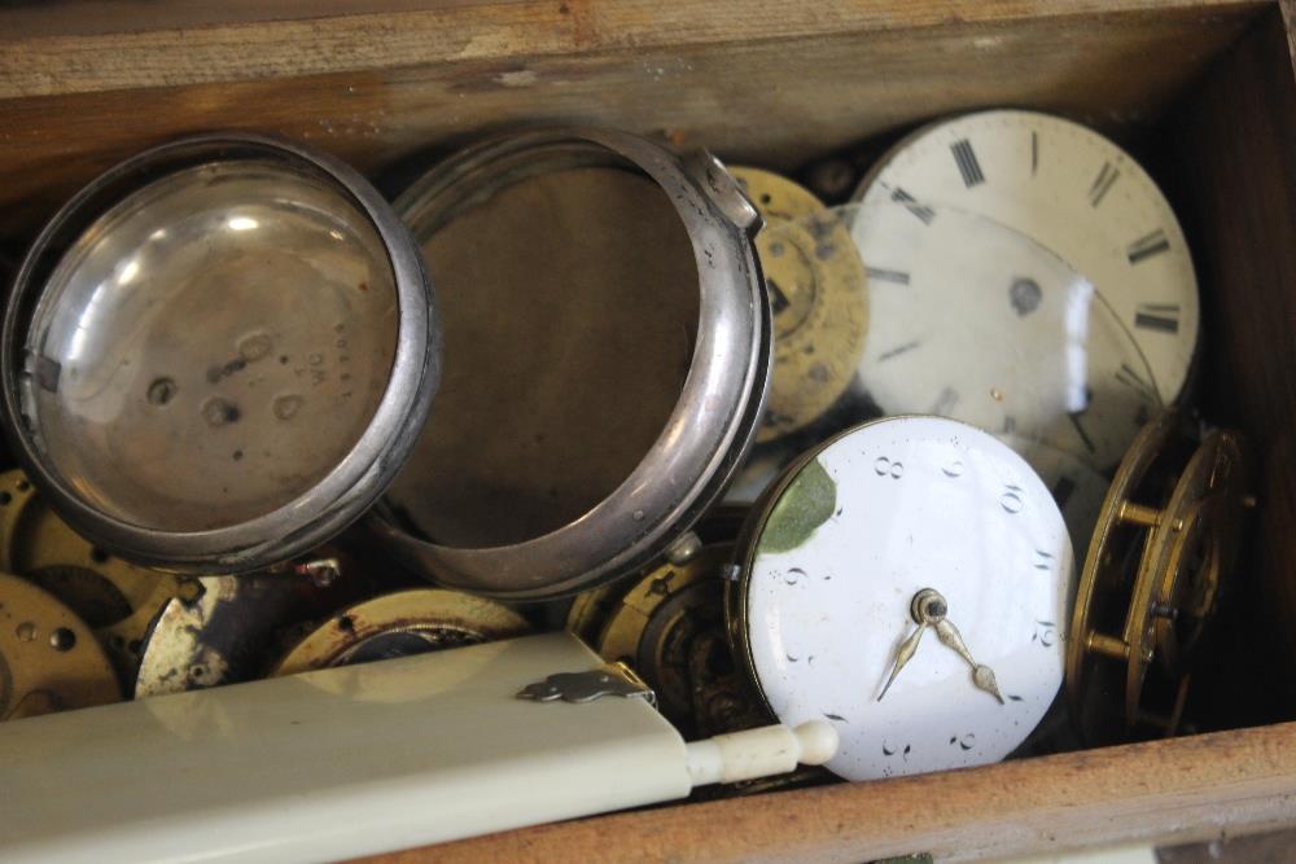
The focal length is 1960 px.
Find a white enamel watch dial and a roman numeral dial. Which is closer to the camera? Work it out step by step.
White enamel watch dial: pixel (902, 575), depth ≈ 21.7 cm
Roman numeral dial: pixel (1071, 229), depth ≈ 25.0 cm
Compare the depths: 21.7 < 25.0
Answer: white enamel watch dial
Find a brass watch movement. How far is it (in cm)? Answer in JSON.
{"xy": [1155, 573], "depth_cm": 21.6}
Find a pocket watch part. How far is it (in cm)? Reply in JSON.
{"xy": [579, 362], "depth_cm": 23.2}
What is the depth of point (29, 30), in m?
0.216
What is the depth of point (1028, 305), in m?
0.246
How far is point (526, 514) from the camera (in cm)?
23.0
